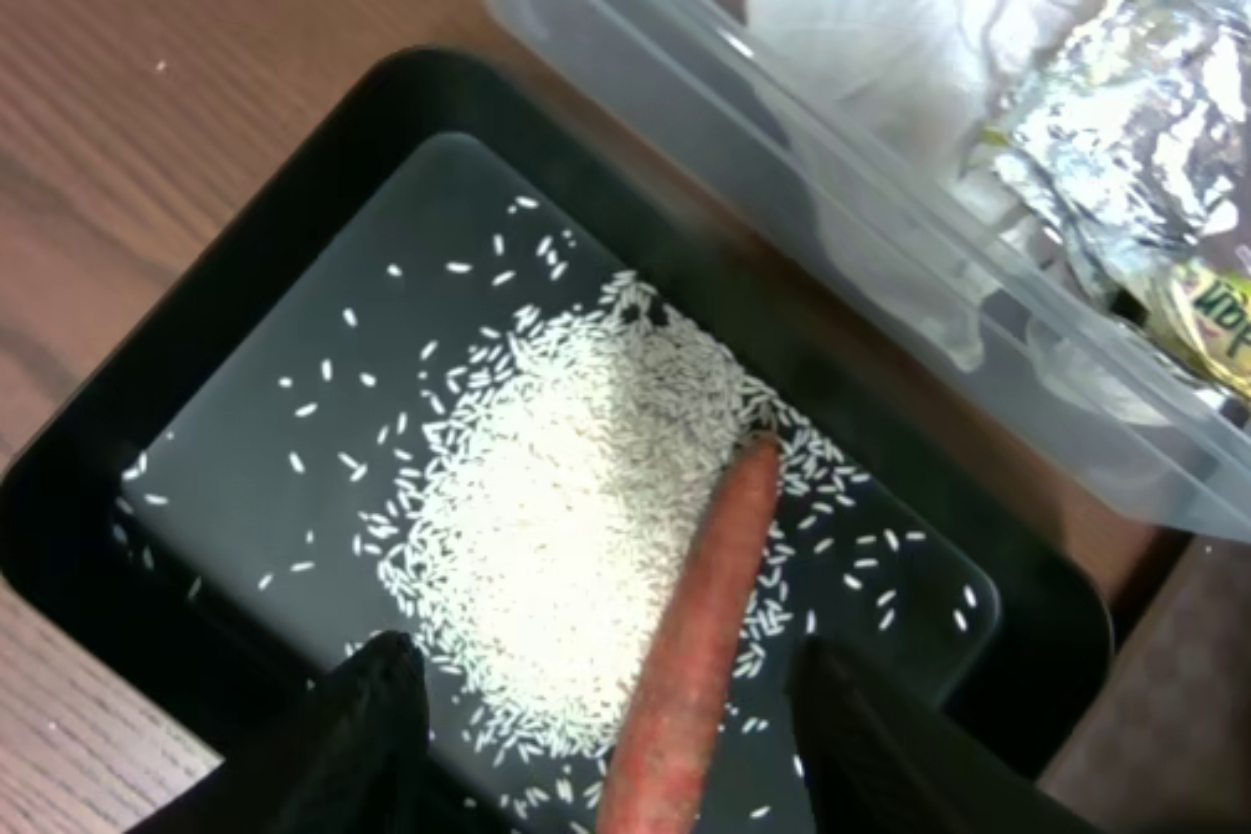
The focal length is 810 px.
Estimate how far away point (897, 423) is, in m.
0.242
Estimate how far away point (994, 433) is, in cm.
27.2
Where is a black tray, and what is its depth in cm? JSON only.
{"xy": [224, 659], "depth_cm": 24.0}
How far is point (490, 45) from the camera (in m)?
0.262
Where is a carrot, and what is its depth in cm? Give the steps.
Location: (654, 788)
Edges: (659, 628), (733, 648)
Span in pixels = sqrt((733 - 659)^2 + (648 - 628)^2) = 77 px
True span: about 2.2 cm
Depth = focal length * true span / span in pixels = 810 * 2.2 / 77 = 23.1 cm
